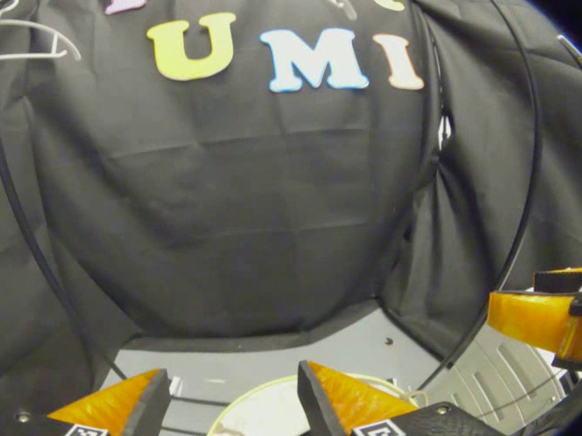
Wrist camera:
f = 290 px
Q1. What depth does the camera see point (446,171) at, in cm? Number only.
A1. 105.0

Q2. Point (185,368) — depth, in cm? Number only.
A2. 80.9

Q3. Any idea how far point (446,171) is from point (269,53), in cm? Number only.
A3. 86.5

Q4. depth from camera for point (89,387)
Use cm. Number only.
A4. 65.7

